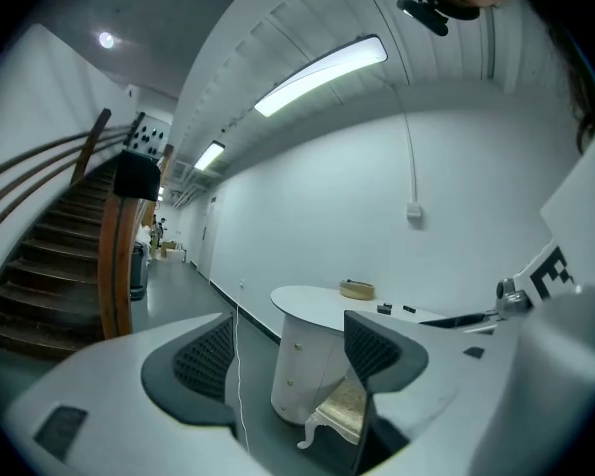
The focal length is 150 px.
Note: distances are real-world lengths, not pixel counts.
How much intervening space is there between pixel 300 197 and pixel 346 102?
4.028 ft

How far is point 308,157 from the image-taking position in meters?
1.510

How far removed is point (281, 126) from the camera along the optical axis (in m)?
1.889

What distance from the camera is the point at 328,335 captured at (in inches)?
21.64

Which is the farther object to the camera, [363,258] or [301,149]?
[301,149]

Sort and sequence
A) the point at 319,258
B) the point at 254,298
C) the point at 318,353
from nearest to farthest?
the point at 318,353 → the point at 319,258 → the point at 254,298

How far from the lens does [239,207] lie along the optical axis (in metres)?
2.333

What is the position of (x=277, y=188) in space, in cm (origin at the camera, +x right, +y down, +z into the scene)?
(-23.8, -59.6, 175.7)

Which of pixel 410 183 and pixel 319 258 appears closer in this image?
pixel 410 183

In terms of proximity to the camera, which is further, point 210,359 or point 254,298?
point 254,298

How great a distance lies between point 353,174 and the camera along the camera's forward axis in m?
1.145

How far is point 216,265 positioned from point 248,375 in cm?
213.4

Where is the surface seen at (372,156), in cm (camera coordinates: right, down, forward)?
(59.8, -64.9, 105.5)

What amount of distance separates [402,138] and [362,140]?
33.8cm

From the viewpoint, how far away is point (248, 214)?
209.1cm

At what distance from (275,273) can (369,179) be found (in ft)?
4.010

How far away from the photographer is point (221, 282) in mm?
2352

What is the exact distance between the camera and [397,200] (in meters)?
0.902

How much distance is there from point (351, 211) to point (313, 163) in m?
0.696

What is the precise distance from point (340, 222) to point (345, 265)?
334 millimetres

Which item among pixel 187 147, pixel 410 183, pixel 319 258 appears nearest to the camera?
pixel 410 183

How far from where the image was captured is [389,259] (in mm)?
884

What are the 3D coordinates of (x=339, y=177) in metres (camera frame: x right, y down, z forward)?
(0.361, -0.520, 1.226)
